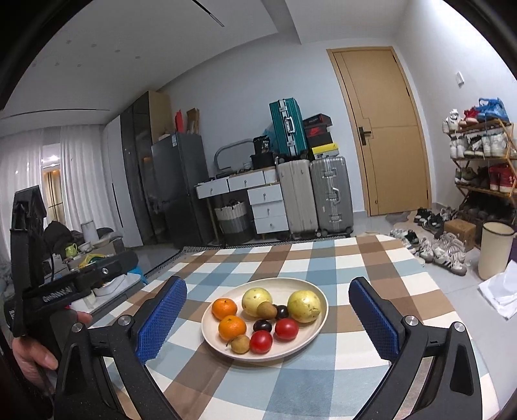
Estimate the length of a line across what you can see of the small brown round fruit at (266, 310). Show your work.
Real span ~ 2.9 cm
Edges: (257, 306), (276, 315)
Apparent span = sqrt((276 - 257)**2 + (315 - 306)**2) = 21 px
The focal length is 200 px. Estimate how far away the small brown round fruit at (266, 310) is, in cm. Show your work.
Depth = focal length * real span / apparent span = 200 * 2.9 / 21 = 27.6 cm
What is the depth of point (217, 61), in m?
2.232
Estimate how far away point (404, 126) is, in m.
1.888
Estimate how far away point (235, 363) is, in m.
0.213
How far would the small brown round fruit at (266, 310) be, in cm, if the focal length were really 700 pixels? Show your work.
Depth = focal length * real span / apparent span = 700 * 2.9 / 21 = 96.7 cm
